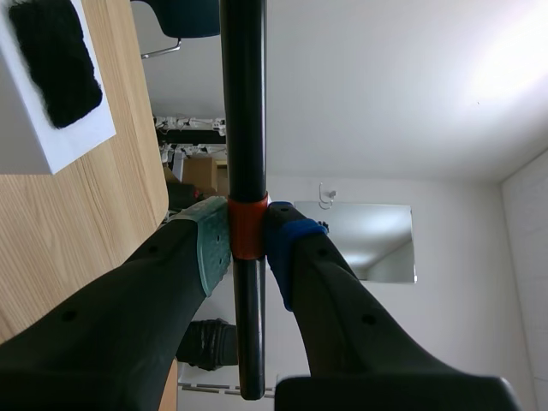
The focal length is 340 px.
Question: How far is the fur at 52,61 from me, looking through this camera?
[A] 0.39 m
[B] 0.27 m
Answer: B

Question: Is the spot at 497,122 nearer than 3 m to the camera or not?
[A] No
[B] Yes
Answer: B

Question: How far into the scene is the spot at 523,292, counting from the camera?
[A] 1.22 m
[B] 4.33 m
[C] 2.30 m
Answer: C

Question: Could you estimate how far the spot at 354,178 is from the camera?
[A] 2.70 m
[B] 17.44 m
[C] 9.36 m
[D] 5.03 m
Answer: A

Question: Estimate the camera's range to the spot at 496,265.
[A] 10.59 m
[B] 2.43 m
[C] 6.49 m
[D] 3.97 m
Answer: B

